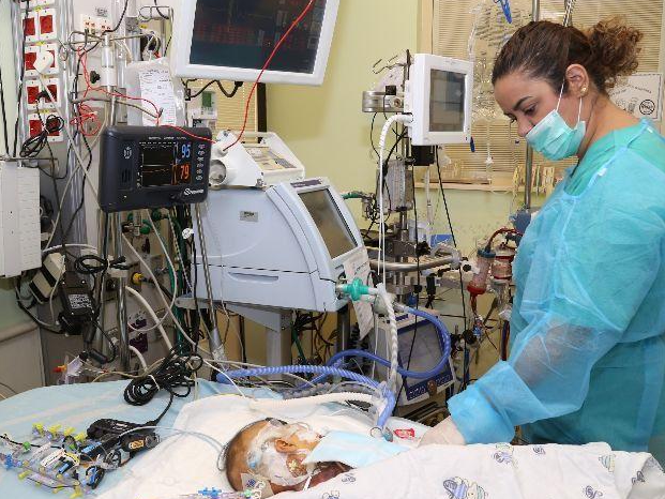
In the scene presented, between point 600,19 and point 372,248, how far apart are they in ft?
5.90

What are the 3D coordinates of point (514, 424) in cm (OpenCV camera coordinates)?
(39, 38, 145)

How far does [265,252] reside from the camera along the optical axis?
246 centimetres

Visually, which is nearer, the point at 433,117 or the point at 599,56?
the point at 599,56

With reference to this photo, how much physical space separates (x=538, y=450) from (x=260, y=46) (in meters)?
1.77

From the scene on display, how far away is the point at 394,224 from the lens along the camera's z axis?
3.20 metres

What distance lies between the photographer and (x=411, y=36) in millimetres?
4020

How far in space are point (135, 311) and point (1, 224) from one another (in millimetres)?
807

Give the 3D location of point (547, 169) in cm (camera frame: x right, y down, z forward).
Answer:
(119, -44, 380)

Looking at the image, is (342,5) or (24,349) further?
(342,5)

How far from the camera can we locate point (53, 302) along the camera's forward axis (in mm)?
2801

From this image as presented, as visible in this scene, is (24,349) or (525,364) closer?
(525,364)

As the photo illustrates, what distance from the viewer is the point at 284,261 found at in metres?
2.43

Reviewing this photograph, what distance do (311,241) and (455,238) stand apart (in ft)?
6.24

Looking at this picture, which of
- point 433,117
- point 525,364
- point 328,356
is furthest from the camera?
point 328,356

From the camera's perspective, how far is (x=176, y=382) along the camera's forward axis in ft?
6.69

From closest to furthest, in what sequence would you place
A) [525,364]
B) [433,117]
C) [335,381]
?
[525,364], [335,381], [433,117]

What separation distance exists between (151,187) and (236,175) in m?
0.49

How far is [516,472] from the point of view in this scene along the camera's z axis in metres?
1.25

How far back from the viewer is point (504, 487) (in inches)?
47.9

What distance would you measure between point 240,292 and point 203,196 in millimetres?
480

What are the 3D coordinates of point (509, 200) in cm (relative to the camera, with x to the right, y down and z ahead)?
(101, -28, 392)

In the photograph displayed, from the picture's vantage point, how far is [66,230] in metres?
2.87
